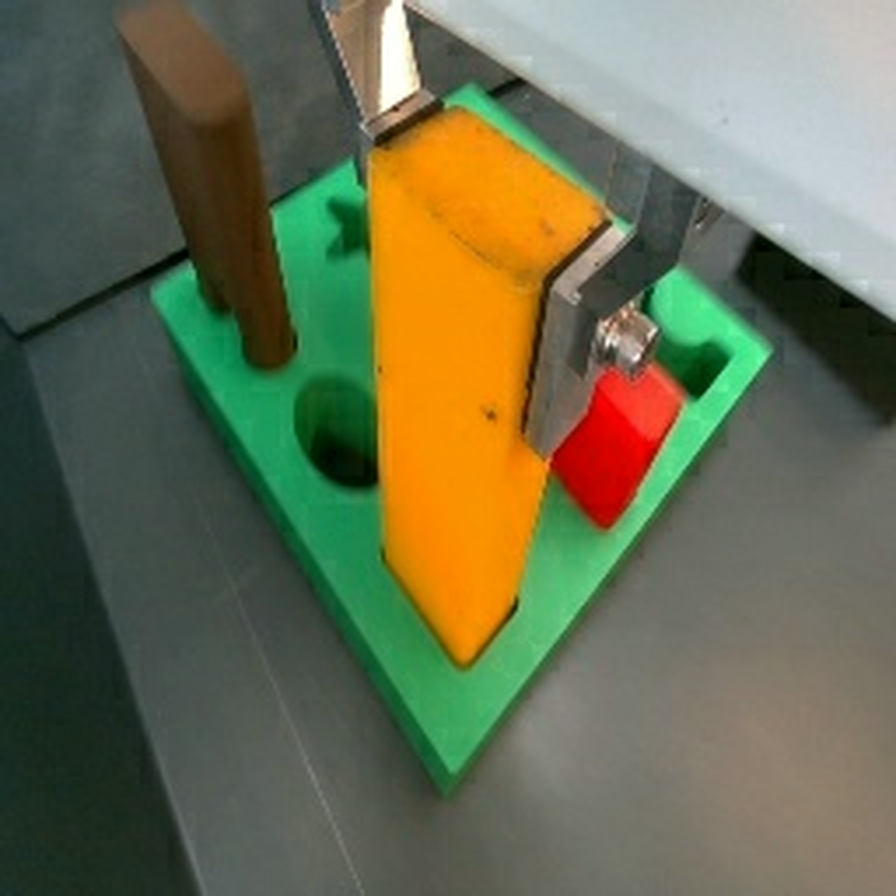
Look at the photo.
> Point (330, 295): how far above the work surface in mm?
It's 52 mm up.
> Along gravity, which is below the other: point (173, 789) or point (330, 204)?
It's point (173, 789).
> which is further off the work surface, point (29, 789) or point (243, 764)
Point (29, 789) is higher.
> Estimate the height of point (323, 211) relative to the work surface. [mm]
It's 55 mm up.
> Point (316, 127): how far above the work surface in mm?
It's 24 mm up.
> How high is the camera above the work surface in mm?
The camera is at 258 mm.
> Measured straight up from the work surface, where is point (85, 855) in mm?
It's 46 mm up.
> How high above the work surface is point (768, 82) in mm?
Its height is 226 mm.
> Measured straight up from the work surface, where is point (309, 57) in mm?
It's 49 mm up.
